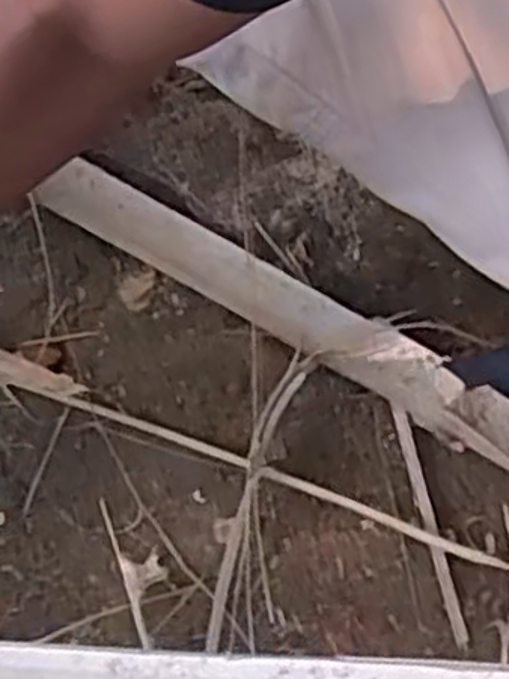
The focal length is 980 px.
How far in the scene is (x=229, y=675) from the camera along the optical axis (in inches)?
17.48

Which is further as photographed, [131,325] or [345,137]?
[131,325]

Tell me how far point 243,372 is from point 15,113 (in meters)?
0.339

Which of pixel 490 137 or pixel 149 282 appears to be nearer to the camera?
pixel 490 137

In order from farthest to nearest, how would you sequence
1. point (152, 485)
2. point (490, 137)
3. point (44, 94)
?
point (152, 485), point (490, 137), point (44, 94)

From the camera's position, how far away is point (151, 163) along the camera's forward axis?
26.56 inches

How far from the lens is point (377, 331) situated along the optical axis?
2.114 feet

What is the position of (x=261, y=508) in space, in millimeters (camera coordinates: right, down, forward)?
(3, 103, 636)

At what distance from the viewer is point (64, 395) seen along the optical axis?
1.996ft

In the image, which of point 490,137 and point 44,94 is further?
point 490,137

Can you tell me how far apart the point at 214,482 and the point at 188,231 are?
16.4 centimetres

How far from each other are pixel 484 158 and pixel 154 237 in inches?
10.33

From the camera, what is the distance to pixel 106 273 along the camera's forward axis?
2.156 feet

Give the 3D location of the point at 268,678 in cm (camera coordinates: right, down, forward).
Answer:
(0.4, 13.9, 44.0)

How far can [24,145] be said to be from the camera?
35.8 centimetres

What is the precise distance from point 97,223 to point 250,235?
0.106 meters

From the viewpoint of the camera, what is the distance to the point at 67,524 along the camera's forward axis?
2.032 ft

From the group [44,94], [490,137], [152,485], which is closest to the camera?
[44,94]

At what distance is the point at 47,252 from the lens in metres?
0.653

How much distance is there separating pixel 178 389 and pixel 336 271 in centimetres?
13.5

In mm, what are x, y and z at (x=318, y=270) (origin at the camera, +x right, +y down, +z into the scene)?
(43, -49, 675)

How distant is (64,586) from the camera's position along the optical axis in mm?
615

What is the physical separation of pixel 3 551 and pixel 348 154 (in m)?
0.328
